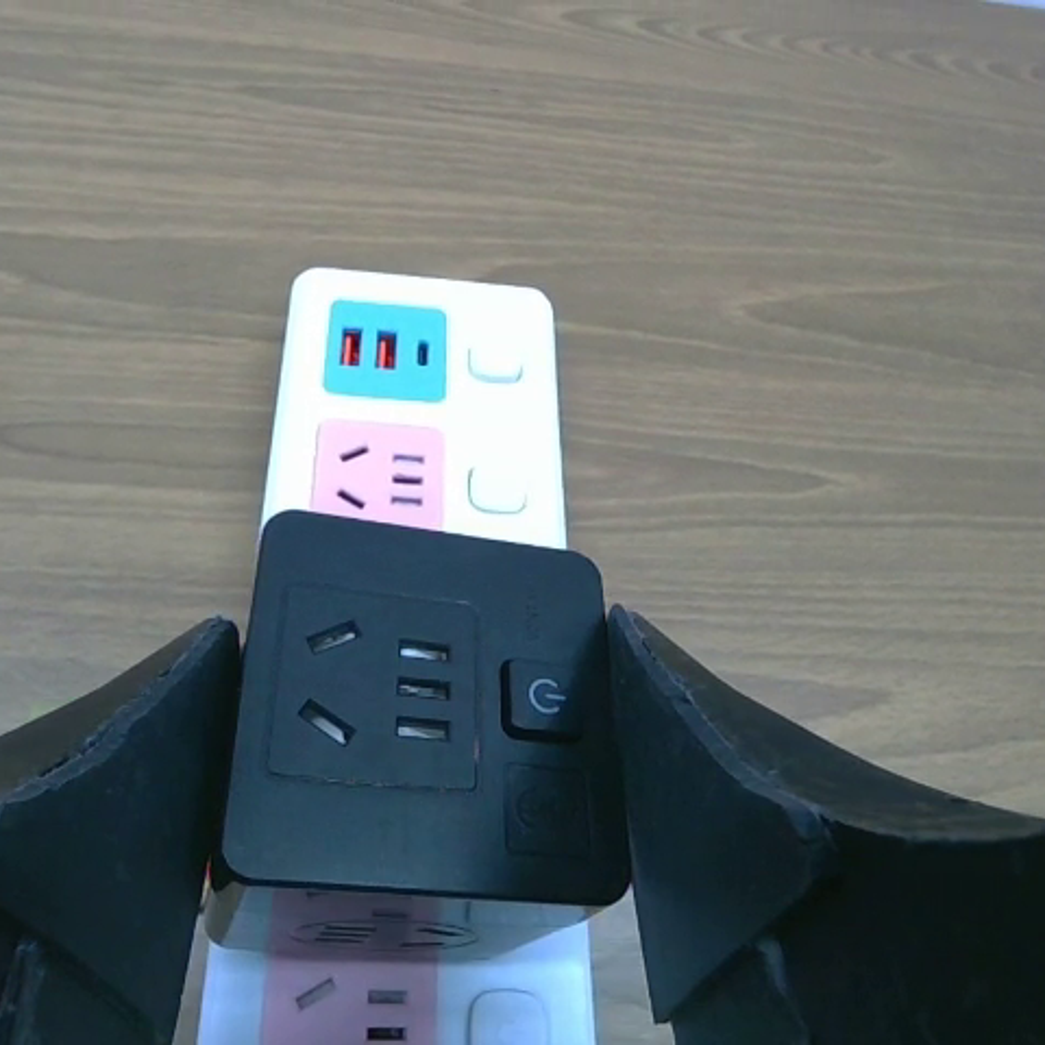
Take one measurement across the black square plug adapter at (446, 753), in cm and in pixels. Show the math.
Actual span ≈ 5.5 cm
Edges: (238, 724), (619, 778)
Apparent span = √((619 - 238)² + (778 - 724)²) = 385 px
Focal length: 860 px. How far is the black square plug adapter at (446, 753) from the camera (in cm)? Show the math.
Distance from the camera = focal length × actual span / apparent span = 860 × 5.5 / 385 = 12.3 cm
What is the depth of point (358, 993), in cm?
16.0
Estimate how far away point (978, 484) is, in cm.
26.0
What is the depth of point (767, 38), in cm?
34.0
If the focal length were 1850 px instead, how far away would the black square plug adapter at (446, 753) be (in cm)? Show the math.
Distance from the camera = focal length × actual span / apparent span = 1850 × 5.5 / 385 = 26.4 cm
